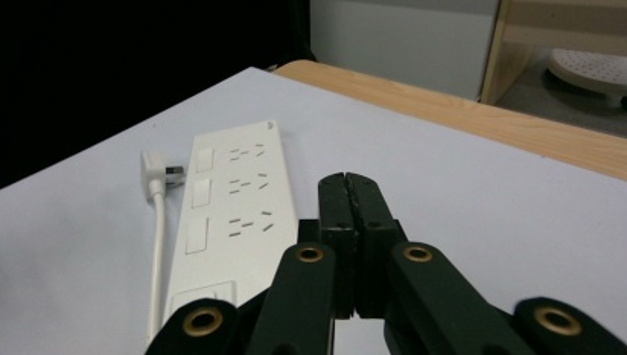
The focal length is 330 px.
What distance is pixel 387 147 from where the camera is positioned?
0.319m

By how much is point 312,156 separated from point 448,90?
1.188 m

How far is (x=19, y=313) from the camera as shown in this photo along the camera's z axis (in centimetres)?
22.9

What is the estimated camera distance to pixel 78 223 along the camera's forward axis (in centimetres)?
29.3

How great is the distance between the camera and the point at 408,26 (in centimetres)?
126.5

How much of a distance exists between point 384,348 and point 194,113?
1.167 feet

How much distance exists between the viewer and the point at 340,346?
184 millimetres

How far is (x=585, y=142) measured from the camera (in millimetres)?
316

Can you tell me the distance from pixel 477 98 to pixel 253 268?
1.332 m

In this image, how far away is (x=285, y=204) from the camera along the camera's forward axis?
0.241 m

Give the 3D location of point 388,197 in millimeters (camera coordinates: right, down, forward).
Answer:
(61, 16, 267)

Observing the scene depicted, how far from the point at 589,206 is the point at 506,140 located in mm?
110

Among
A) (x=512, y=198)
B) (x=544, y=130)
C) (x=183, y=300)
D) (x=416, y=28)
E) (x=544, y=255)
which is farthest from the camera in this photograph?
(x=416, y=28)

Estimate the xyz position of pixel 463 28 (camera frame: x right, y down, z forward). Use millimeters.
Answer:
(533, -530, 1169)

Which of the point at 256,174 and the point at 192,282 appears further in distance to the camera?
the point at 256,174

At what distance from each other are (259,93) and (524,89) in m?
1.462

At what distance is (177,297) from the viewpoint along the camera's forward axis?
19.3cm

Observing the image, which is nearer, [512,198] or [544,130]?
[512,198]

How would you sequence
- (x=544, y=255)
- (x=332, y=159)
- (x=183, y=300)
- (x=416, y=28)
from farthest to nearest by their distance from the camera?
(x=416, y=28) > (x=332, y=159) > (x=544, y=255) > (x=183, y=300)

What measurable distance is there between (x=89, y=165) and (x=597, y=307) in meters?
0.452

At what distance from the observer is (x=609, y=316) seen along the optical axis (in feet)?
0.585

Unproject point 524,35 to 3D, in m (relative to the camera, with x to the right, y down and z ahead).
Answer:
(0.706, -0.474, 1.097)

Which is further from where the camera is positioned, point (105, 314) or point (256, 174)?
point (256, 174)
